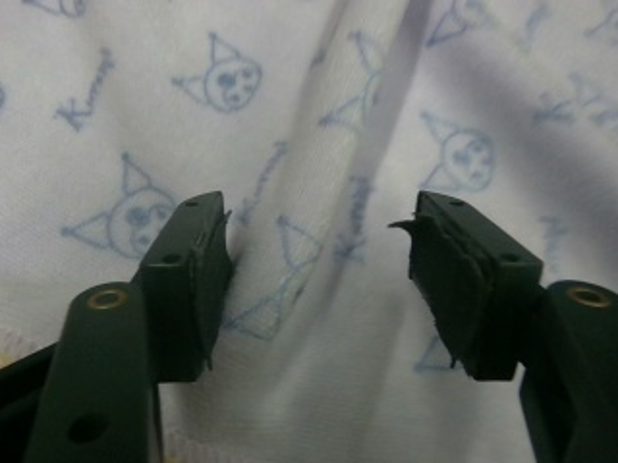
- which farther point <421, 435> vs point <613, 313>: Point <421, 435>
- range point <111, 132> to point <6, 110>: 2.8 centimeters
- point <350, 342> camera depth: 12.2 centimeters
